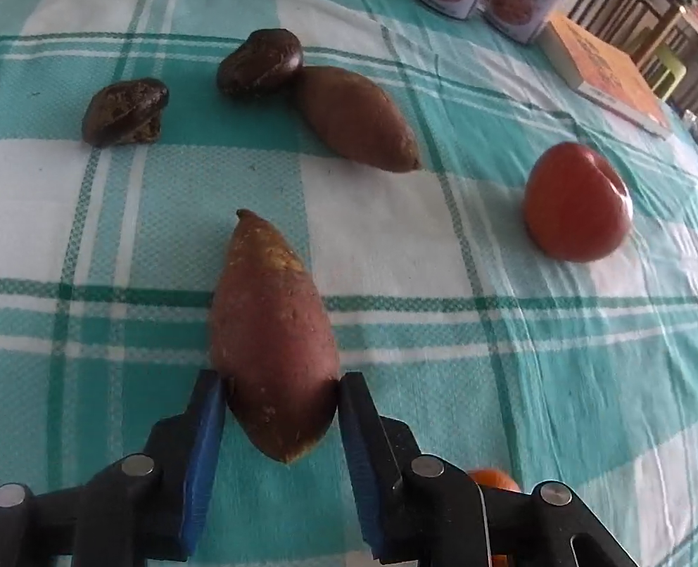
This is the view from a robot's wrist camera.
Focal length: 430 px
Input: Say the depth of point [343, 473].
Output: Roughly 5.8 inches.
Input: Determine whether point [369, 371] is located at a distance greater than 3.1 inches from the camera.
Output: Yes.
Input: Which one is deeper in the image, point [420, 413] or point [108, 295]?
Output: Point [420, 413], I'd say.
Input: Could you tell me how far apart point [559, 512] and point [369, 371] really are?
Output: Somewhere around 4.1 inches.
